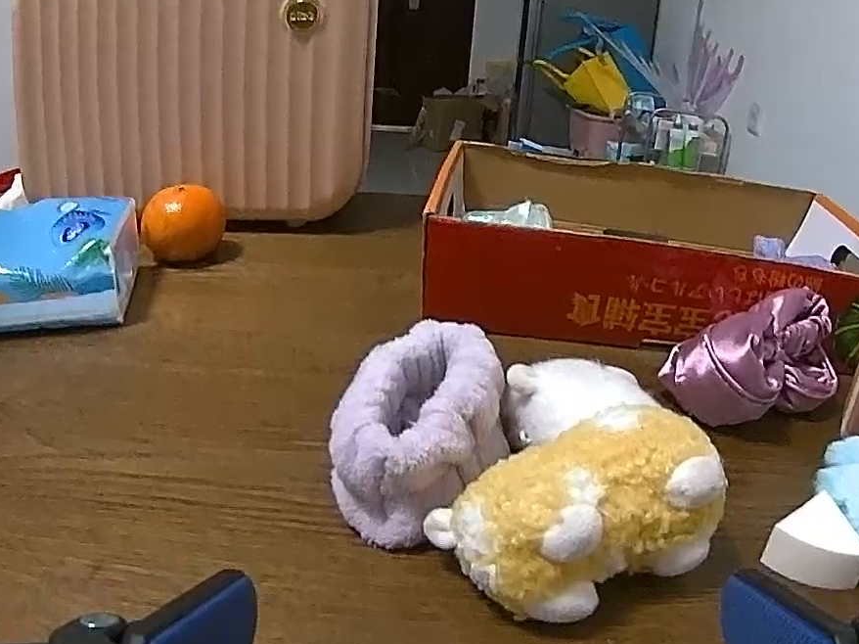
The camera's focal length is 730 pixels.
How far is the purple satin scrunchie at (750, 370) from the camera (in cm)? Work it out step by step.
Actual size ≈ 5.6 cm
Edges: (738, 311), (759, 420)
Size in pixels = √((759 - 738)² + (420 - 311)²) = 111 px
Depth = focal length · actual size / size in pixels = 730 · 5.6 / 111 = 36.8 cm
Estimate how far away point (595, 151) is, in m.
2.689
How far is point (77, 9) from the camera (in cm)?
44.8
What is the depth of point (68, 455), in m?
0.300
